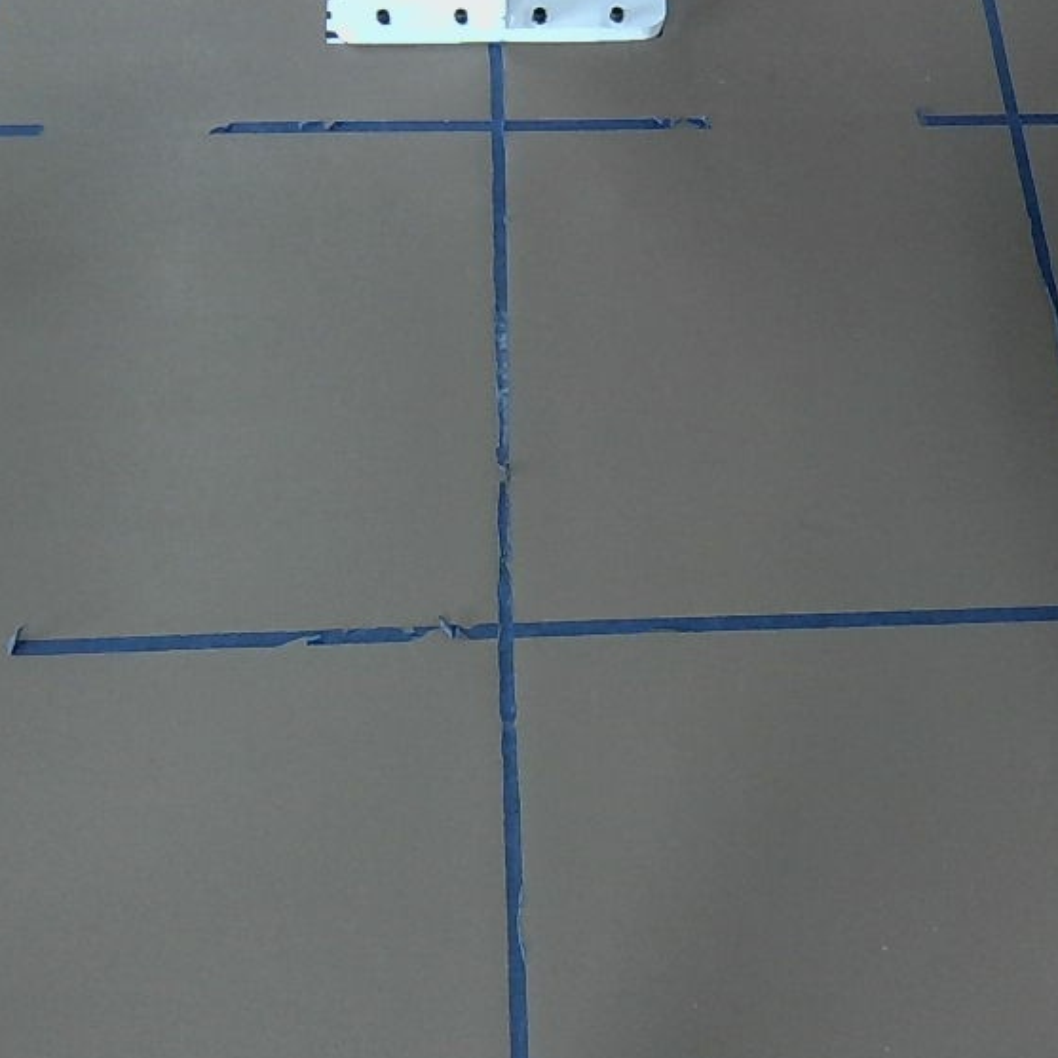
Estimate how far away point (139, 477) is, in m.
0.870
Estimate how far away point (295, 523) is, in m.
0.857
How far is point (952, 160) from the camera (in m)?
1.006
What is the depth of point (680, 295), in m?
0.942
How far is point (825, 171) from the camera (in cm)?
99.5
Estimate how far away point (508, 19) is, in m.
1.009
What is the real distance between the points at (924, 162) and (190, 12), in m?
0.581
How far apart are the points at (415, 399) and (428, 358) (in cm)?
3.7
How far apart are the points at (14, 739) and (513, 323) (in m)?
0.417
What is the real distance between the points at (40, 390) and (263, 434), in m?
0.154
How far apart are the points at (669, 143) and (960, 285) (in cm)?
24.2
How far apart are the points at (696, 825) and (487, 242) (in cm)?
43.6
